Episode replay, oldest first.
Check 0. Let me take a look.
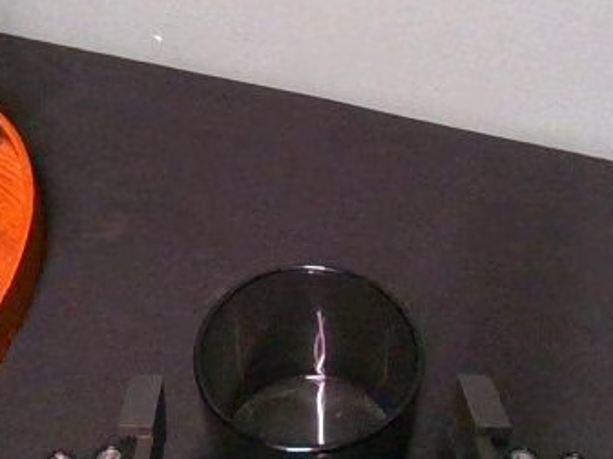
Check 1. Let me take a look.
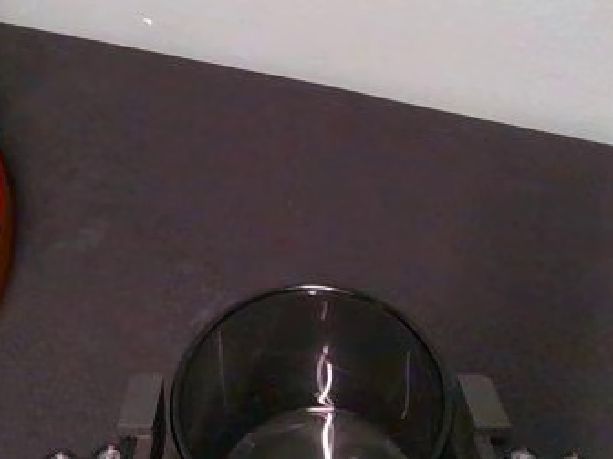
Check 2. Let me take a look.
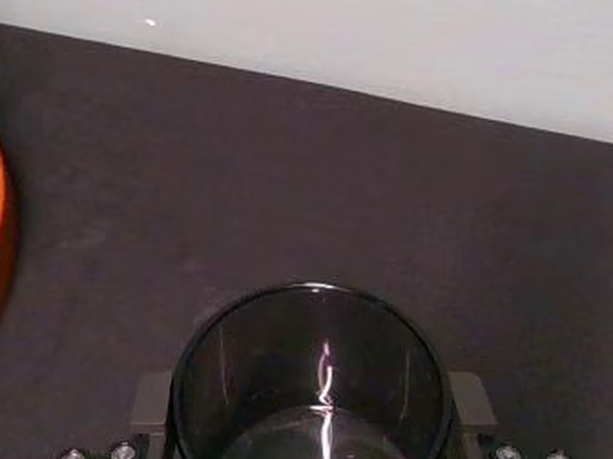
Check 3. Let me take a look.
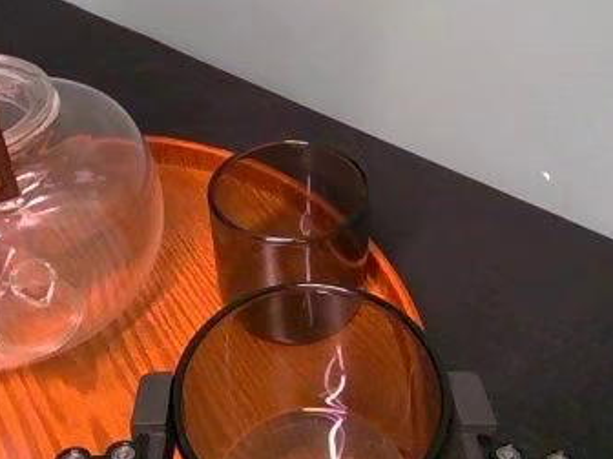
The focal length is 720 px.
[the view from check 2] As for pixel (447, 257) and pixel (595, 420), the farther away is pixel (447, 257).
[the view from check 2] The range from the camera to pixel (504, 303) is 26.1 cm.
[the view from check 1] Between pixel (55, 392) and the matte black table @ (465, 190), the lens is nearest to pixel (55, 392).
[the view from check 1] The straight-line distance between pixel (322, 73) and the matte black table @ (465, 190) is 11.2 cm.
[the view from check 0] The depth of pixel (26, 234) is 30.3 cm.
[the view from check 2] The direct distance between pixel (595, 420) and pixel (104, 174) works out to 22.2 cm.
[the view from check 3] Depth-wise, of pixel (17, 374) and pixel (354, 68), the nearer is pixel (17, 374).
